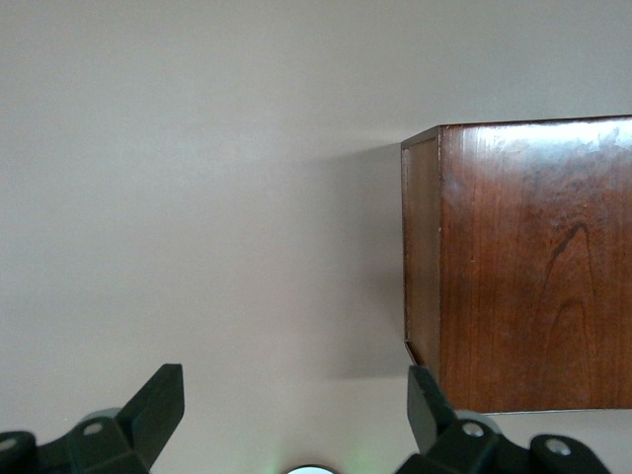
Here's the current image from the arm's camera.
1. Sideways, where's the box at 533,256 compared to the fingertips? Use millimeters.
Right 252 mm.
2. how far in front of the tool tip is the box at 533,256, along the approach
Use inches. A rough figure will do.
11 in.
